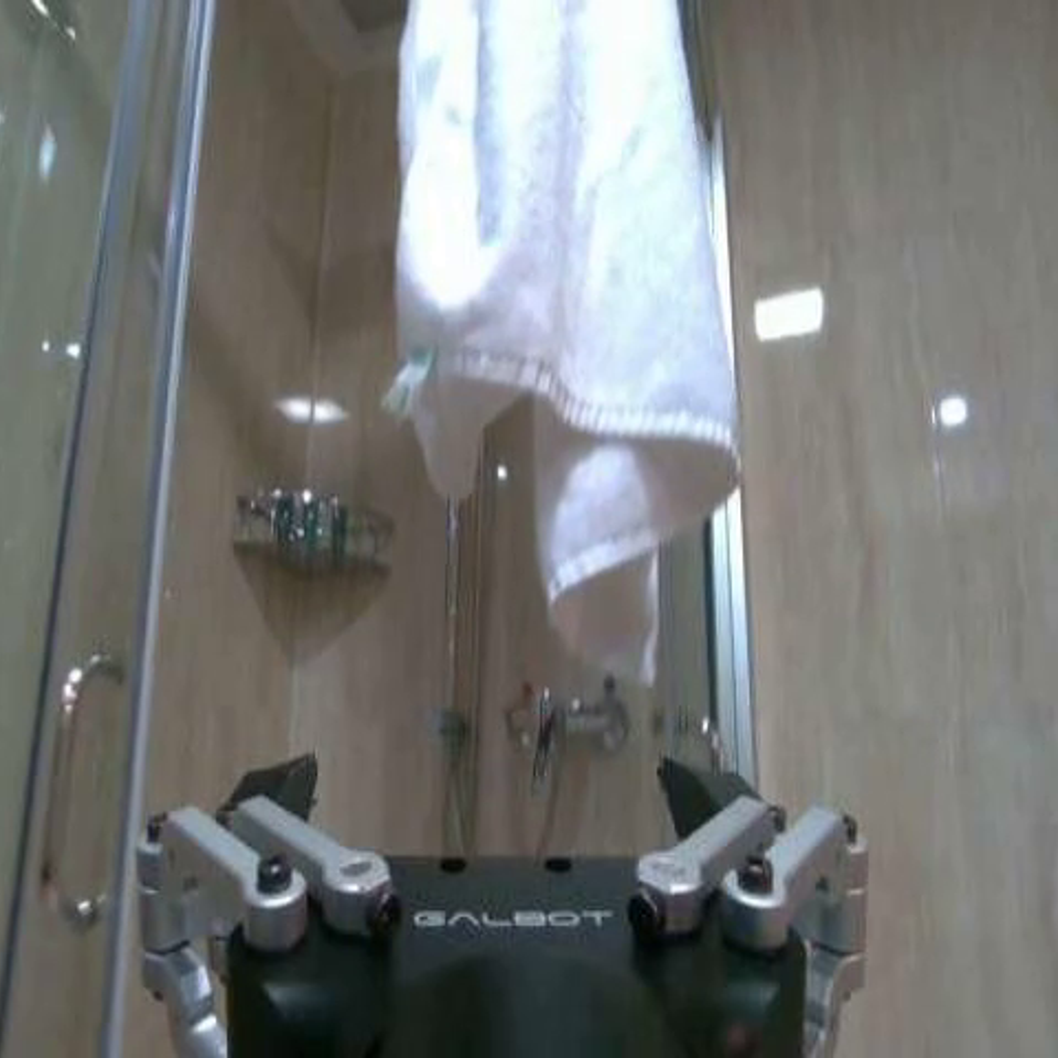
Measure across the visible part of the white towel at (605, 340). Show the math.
True size ≈ 25.3 cm
Opposite edges: (402, 340), (724, 340)
Apparent size = 724 − 402 = 322 px
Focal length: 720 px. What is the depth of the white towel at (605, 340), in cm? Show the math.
Distance = focal length × true size ÷ apparent size = 720 × 25.3 ÷ 322 = 56.6 cm
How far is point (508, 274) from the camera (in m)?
0.535
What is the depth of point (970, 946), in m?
0.929
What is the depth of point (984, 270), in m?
1.095
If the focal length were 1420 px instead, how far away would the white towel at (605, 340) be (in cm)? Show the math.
Distance = focal length × true size ÷ apparent size = 1420 × 25.3 ÷ 322 = 111.6 cm
